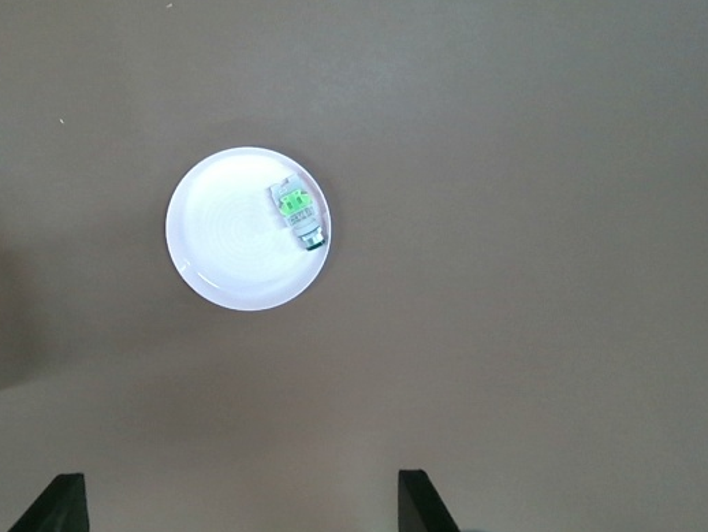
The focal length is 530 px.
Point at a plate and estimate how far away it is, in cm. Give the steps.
Pixel: (237, 252)
Edge pixels: (166, 229), (330, 229)
Span in pixels = 330 − 166 = 164 px
Physical span ≈ 18.3 cm
Depth = focal length × physical span / span in pixels = 530 × 18.3 / 164 = 59.1 cm
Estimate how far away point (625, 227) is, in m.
0.615
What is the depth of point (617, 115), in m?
0.580
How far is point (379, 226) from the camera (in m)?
0.609
